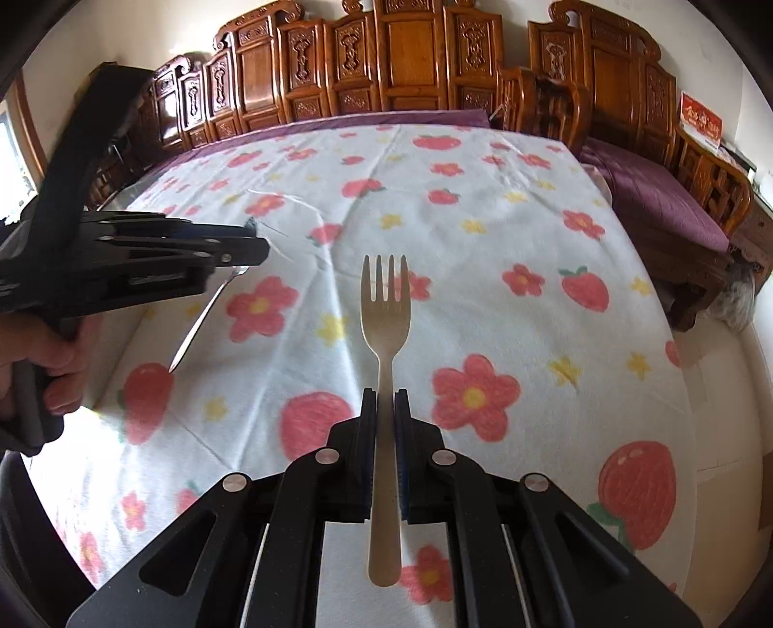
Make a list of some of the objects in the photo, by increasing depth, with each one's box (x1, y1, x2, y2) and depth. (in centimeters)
- floral tablecloth: [30, 125, 696, 627], 18.9 cm
- purple seat cushion: [152, 109, 490, 174], 79.7 cm

